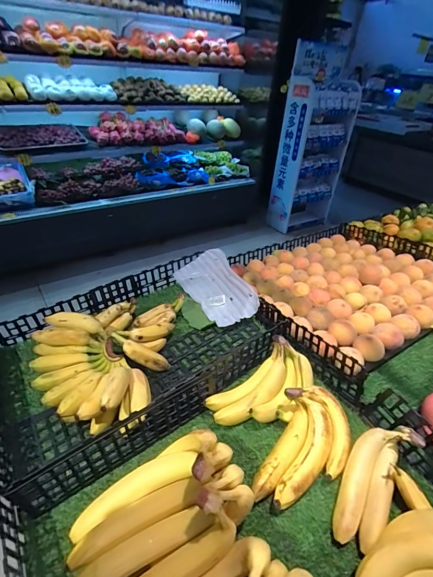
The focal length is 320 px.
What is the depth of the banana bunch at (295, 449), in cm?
57.1
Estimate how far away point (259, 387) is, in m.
0.616
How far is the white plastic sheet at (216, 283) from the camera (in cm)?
92.9
